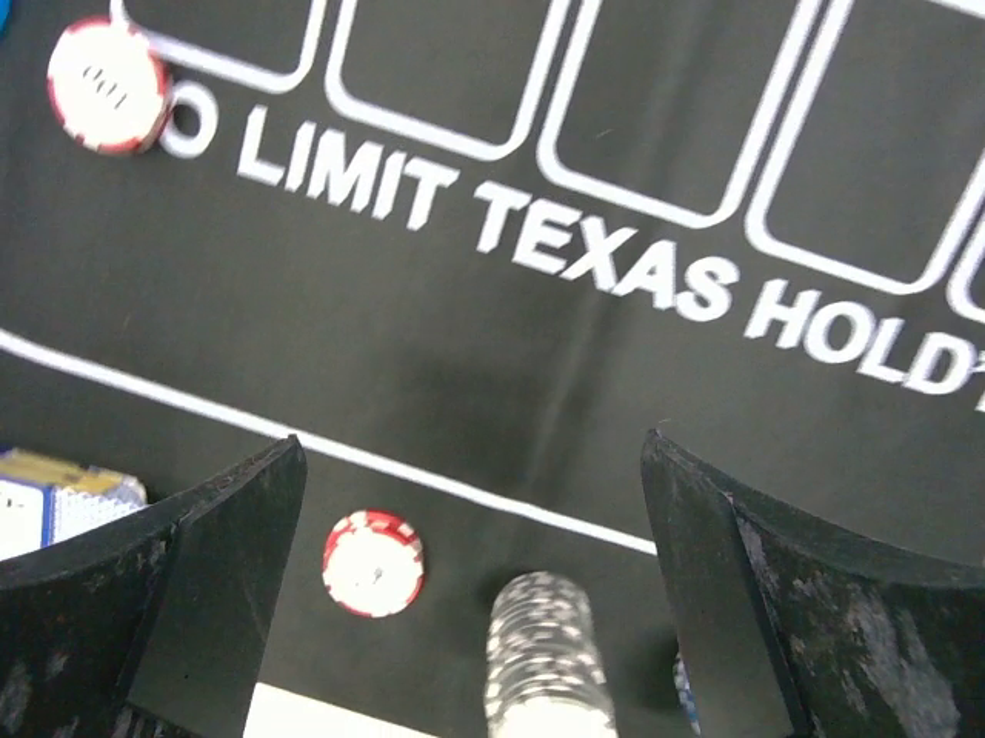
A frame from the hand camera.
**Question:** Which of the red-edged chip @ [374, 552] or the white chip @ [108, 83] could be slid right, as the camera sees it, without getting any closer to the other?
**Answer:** the red-edged chip

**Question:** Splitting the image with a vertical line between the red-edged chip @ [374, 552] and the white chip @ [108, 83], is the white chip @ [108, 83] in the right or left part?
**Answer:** left

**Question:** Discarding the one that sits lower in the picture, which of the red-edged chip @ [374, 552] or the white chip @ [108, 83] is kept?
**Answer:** the white chip

